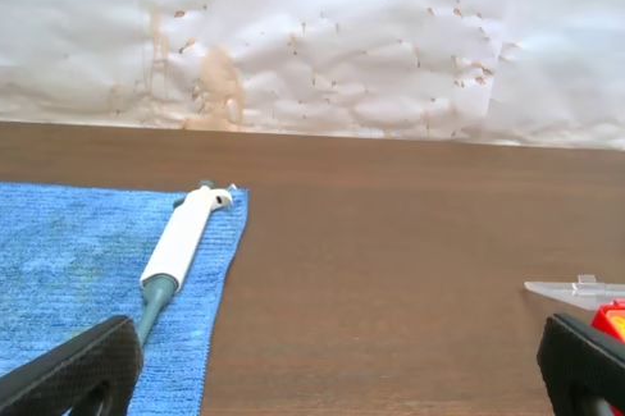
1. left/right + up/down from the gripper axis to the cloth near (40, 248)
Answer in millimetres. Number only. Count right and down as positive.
(-267, 136)
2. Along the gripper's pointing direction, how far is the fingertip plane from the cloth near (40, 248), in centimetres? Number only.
21.1
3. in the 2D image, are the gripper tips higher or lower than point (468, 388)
higher
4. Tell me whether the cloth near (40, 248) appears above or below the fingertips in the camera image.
above
